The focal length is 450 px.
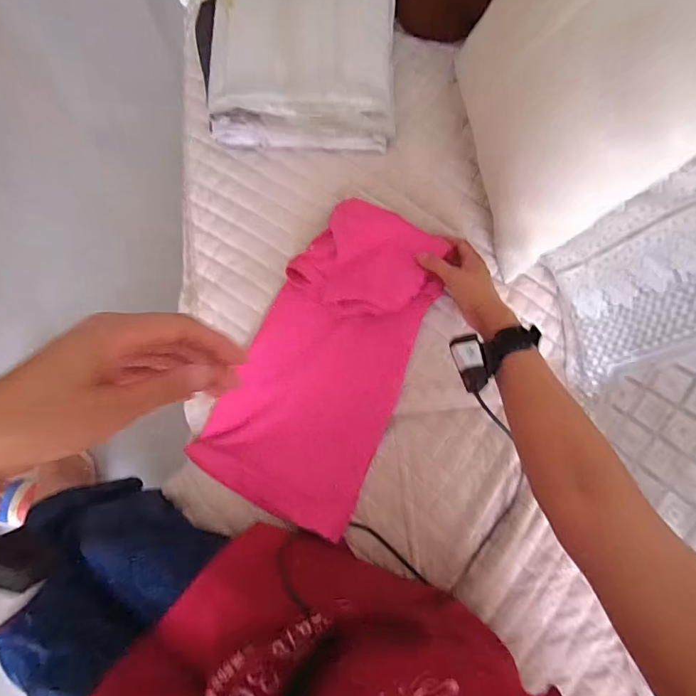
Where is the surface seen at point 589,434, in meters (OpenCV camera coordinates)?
(0.227, 0.083, 0.428)

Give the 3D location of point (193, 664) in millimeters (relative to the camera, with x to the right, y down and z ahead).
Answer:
(-176, 358, 487)

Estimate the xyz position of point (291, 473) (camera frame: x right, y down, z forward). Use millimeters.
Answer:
(-77, 171, 599)

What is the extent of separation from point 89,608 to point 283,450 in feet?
0.952

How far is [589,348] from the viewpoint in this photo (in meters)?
0.633

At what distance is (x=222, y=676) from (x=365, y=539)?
227 millimetres

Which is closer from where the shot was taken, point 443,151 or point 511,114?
point 511,114

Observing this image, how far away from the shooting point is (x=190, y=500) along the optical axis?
0.614 meters

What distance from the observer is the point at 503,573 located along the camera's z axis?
1.905 ft

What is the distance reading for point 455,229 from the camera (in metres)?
0.674

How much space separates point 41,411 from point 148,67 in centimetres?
252.5

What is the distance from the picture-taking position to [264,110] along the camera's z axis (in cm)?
65.9

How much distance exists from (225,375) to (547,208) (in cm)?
49.2

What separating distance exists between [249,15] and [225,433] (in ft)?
2.050

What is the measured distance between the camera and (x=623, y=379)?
60.7cm

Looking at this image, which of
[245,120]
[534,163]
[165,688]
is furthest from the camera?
[245,120]

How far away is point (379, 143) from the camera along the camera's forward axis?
2.308 feet

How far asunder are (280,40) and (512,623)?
34.50 inches

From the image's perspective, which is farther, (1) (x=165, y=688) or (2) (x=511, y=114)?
(2) (x=511, y=114)

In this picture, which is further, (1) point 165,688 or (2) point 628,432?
(2) point 628,432

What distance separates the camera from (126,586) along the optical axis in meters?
0.520

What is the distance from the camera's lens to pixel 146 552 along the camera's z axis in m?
0.545

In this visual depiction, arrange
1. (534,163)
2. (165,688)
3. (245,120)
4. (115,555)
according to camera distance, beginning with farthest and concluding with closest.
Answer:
(245,120) > (534,163) > (115,555) > (165,688)
